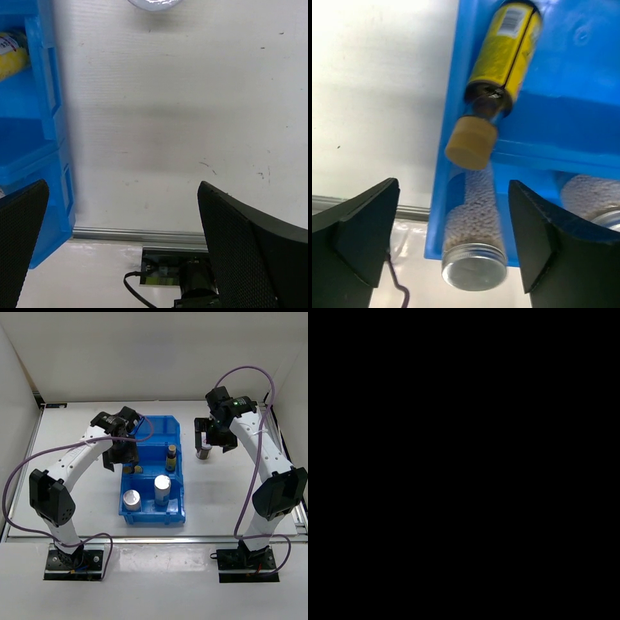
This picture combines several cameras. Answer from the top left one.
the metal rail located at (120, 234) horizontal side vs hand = left
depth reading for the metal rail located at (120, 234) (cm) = 45.0
